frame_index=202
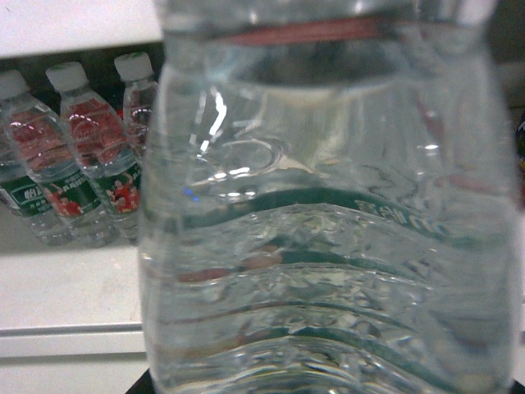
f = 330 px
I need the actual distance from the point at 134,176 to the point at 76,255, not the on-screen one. 158 mm
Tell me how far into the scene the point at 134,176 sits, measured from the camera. 365 mm
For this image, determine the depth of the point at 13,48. 159 mm
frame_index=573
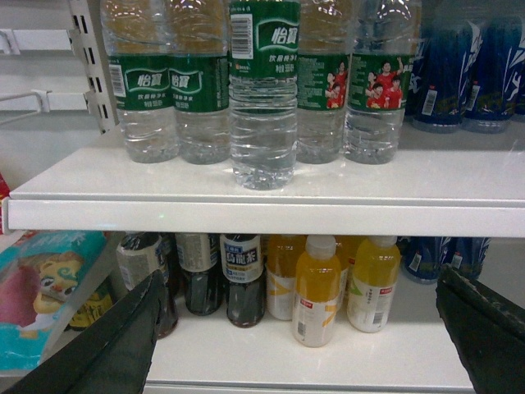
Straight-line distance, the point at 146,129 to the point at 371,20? 258 mm
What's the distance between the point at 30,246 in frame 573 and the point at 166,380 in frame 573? 342 mm
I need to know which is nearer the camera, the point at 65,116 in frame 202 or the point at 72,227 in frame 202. the point at 65,116 in frame 202
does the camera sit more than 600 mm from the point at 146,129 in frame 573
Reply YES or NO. NO
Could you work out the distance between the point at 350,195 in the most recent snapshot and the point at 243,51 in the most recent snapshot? 158 mm
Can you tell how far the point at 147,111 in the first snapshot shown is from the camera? 321 mm
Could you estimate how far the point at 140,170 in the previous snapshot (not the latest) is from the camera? 367 mm
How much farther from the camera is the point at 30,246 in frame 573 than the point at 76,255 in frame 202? 139 mm
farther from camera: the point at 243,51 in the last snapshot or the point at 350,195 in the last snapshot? the point at 350,195 in the last snapshot
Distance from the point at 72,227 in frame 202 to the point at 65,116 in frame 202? 149 mm
